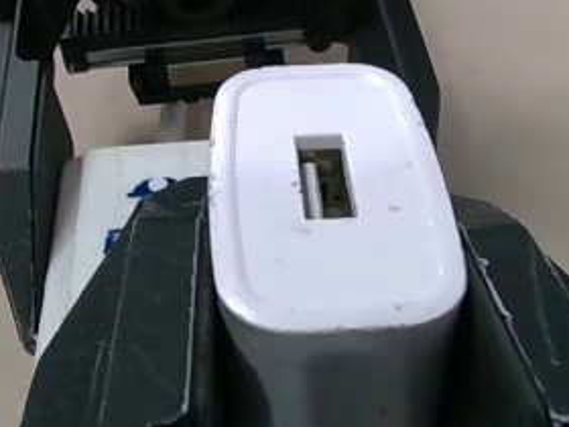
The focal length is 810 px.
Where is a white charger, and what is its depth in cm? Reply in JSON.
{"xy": [332, 228], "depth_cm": 7.4}
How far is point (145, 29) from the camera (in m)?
0.172
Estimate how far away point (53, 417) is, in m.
0.059
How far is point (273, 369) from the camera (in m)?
0.069
